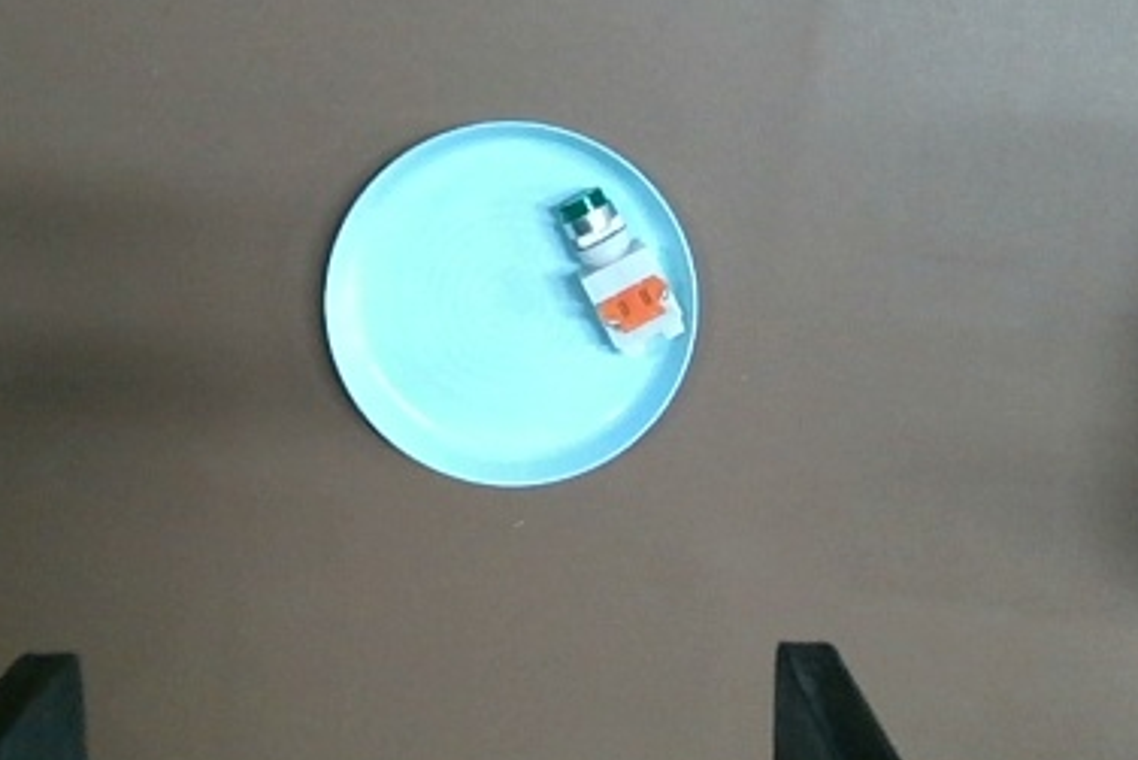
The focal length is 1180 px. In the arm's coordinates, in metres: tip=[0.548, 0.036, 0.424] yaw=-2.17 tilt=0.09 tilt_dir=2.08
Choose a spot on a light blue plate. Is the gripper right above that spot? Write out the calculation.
Light blue plate: at (476, 355)
Going straight down, the gripper lands at: (523, 211)
Offset right in the image ~ -0.026 m
Offset up in the image ~ -0.074 m
Image right, in the arm's axes = (cos(yaw), sin(yaw)) = (cos(-2.17), sin(-2.17)) = (-0.564, -0.826)
Image up, in the arm's axes = (-sin(yaw), cos(yaw)) = (0.826, -0.564)
Move = offset right * image right + offset up * image up = -0.026 * (-0.564, -0.826) + (-0.074) * (0.826, -0.564) = (-0.046, 0.063) m
Target = tip + move = (0.548, 0.036) + (-0.046, 0.063) = (0.502, 0.099) m
Length of the move = sqrt((-0.046)**2 + 0.063**2) = 0.078 m
Lined up (within 0.02 m)? 0.078 >= 0.02, so no
